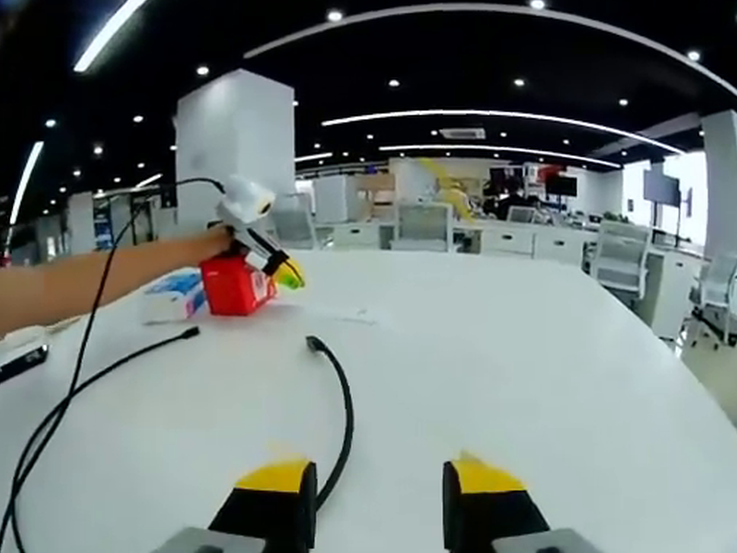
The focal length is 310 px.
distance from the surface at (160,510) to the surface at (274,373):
19.2 cm
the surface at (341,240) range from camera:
238.0 cm
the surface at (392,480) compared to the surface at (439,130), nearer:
the surface at (392,480)
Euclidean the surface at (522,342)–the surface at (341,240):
210.4 cm
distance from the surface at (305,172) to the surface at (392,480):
609.3 cm
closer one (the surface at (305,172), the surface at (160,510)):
the surface at (160,510)
